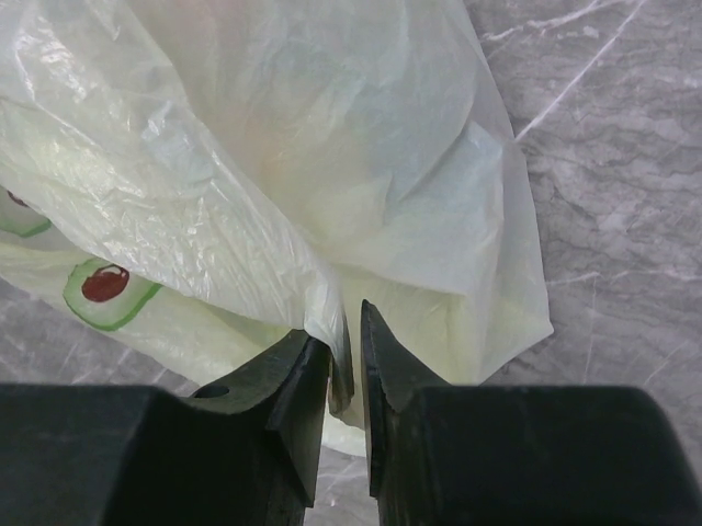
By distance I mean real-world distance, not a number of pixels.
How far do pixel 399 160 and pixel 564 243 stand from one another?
4.03 inches

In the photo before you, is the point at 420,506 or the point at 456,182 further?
the point at 456,182

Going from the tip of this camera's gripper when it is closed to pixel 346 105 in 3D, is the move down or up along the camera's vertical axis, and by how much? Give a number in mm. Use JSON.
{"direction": "up", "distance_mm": 106}

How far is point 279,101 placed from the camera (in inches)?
9.75

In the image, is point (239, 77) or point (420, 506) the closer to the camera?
point (420, 506)

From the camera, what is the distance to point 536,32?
0.243 m

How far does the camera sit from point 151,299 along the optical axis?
0.702ft

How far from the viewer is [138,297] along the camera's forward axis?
213 mm

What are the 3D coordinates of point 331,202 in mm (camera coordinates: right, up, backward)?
(-16, 33, -245)

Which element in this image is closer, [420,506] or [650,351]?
[420,506]

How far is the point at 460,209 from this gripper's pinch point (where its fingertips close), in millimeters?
115

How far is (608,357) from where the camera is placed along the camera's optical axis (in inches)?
9.17

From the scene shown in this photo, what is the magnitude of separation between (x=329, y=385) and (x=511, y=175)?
0.163 m

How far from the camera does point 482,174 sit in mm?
236

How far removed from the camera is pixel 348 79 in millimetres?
243

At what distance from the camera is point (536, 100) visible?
24.2 cm

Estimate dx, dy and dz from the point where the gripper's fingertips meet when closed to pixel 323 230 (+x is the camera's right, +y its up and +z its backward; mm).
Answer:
(-15, 35, -93)

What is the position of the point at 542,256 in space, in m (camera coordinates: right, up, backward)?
(0.102, 0.002, -0.241)

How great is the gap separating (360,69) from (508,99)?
0.086 metres

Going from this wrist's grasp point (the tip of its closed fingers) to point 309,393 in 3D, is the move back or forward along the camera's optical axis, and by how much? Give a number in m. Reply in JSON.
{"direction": "back", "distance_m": 0.053}

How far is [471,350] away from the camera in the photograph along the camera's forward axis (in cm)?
23.2

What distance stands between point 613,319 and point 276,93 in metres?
0.226

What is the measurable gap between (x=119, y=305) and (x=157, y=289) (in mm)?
20

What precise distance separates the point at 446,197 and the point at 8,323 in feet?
1.093

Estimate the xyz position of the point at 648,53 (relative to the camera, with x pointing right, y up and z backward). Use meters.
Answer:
(0.156, 0.112, -0.230)
